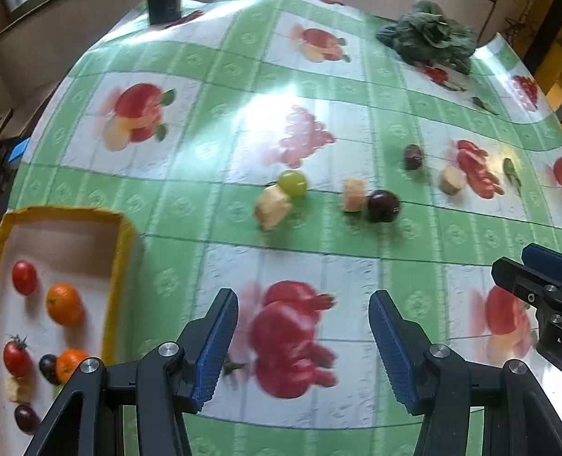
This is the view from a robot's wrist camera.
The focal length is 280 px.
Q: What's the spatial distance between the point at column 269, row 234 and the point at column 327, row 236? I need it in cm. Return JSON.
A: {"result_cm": 4.8}
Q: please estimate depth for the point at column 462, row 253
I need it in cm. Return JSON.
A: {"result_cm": 22.4}
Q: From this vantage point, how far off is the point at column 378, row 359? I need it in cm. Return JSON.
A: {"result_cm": 18.5}
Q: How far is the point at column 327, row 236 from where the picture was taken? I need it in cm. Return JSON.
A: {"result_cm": 23.0}
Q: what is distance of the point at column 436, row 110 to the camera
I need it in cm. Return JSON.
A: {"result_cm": 31.8}
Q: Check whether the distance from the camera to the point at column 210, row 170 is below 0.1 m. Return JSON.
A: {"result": false}
